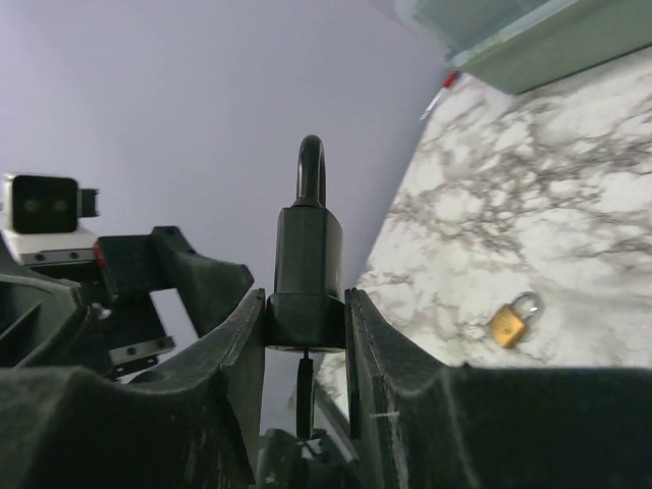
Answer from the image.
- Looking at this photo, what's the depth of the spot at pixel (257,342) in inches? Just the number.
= 3.7
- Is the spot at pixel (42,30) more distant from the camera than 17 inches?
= Yep.
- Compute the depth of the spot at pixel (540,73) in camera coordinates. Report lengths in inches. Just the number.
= 19.3
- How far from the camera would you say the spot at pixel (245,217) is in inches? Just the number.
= 29.3
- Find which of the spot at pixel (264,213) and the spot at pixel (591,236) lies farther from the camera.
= spot at pixel (264,213)
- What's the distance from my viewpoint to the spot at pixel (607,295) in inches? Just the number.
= 12.8
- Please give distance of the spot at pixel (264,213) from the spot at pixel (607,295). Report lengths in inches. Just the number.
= 22.3
